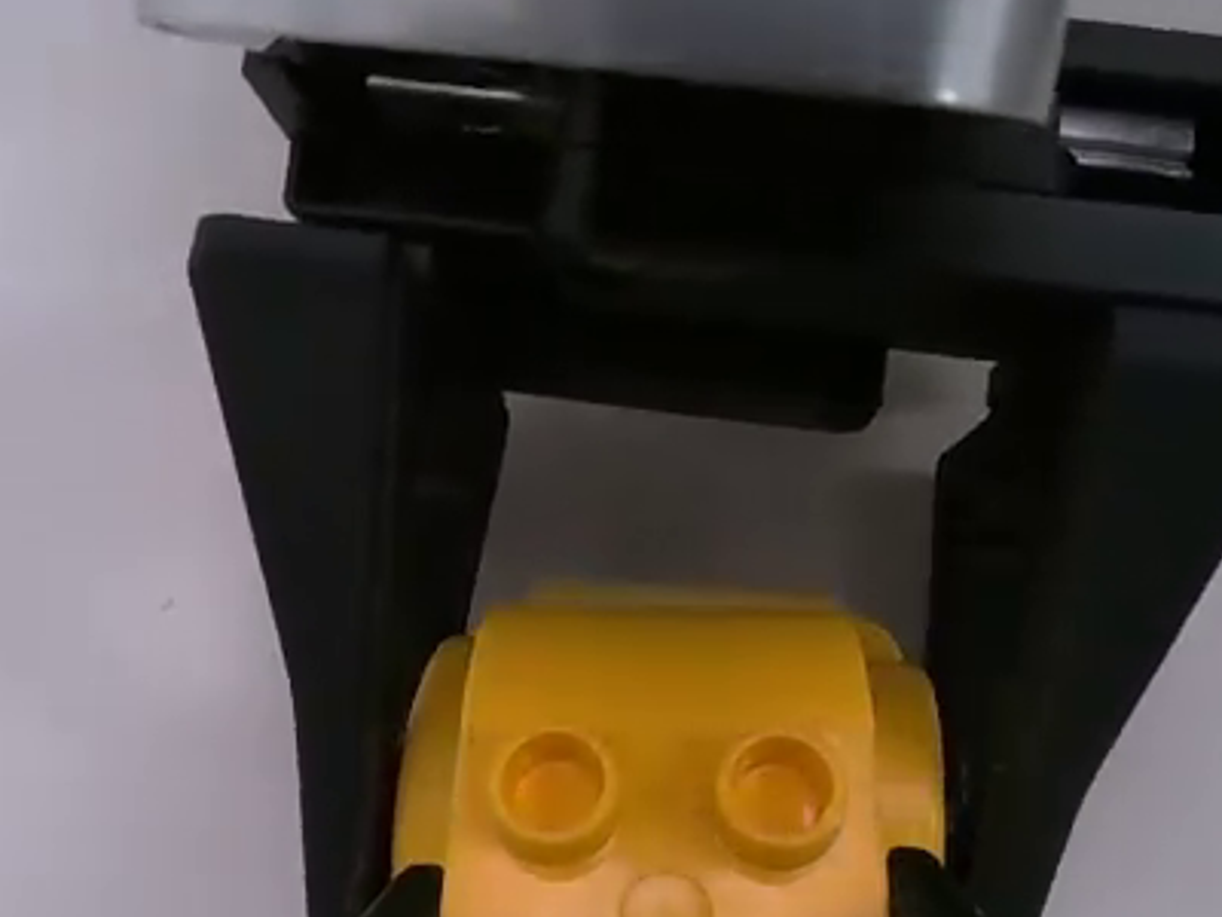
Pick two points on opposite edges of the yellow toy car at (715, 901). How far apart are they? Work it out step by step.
Real size ≈ 3.2 cm
Edge pixels: (441, 901), (890, 901)
Size in pixels = 890 − 441 = 449 px
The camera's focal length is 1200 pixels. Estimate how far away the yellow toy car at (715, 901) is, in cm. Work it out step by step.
Depth = focal length × real size ÷ size in pixels = 1200 × 3.2 ÷ 449 = 8.6 cm
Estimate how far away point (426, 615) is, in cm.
12.4
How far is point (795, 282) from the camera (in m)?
0.104
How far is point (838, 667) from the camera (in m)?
0.094
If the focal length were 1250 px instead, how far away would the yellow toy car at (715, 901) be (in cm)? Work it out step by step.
Depth = focal length × real size ÷ size in pixels = 1250 × 3.2 ÷ 449 = 8.9 cm
